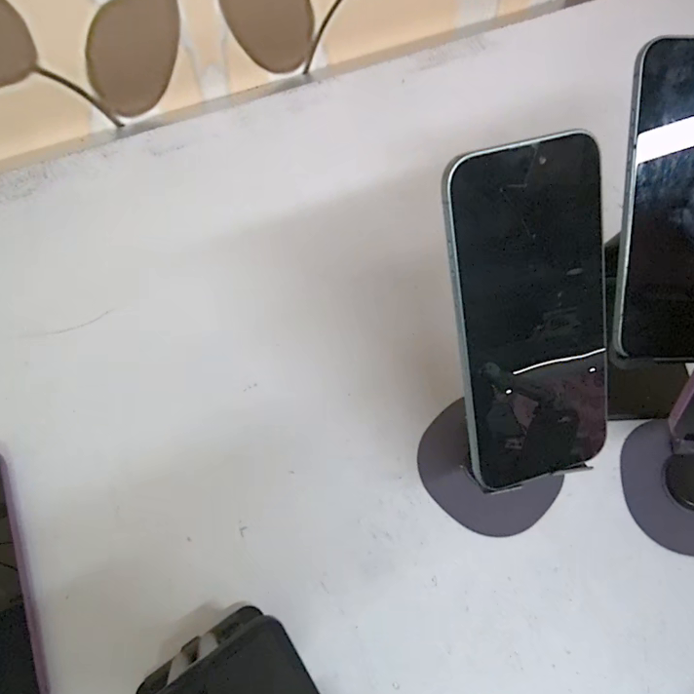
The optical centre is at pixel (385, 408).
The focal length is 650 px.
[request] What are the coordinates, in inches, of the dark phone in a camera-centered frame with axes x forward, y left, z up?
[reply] (11.5, -2.5, 1.7)
